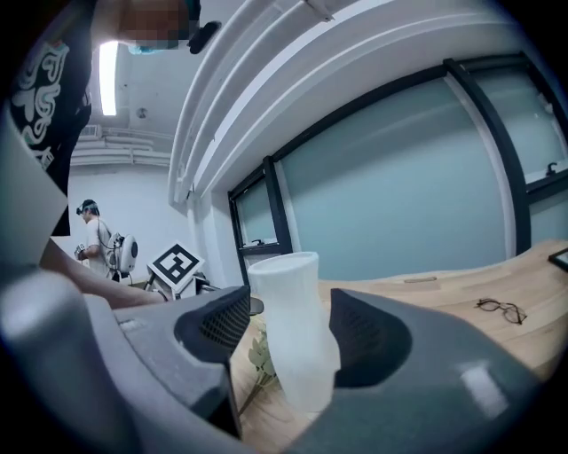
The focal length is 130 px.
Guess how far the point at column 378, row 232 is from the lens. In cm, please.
74.8

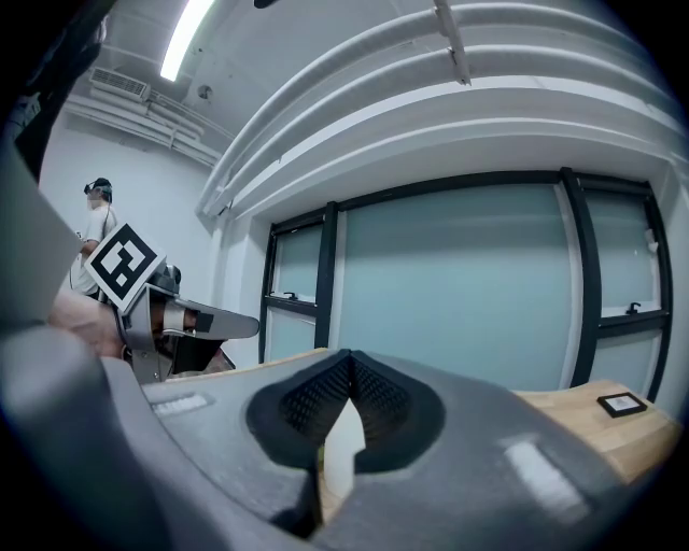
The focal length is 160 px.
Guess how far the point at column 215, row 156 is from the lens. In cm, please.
168.0

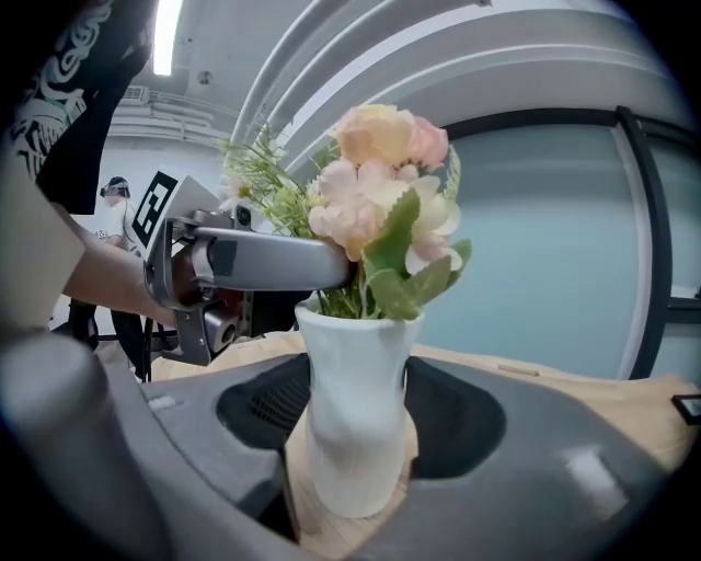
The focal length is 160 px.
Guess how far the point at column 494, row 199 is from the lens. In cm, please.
60.1

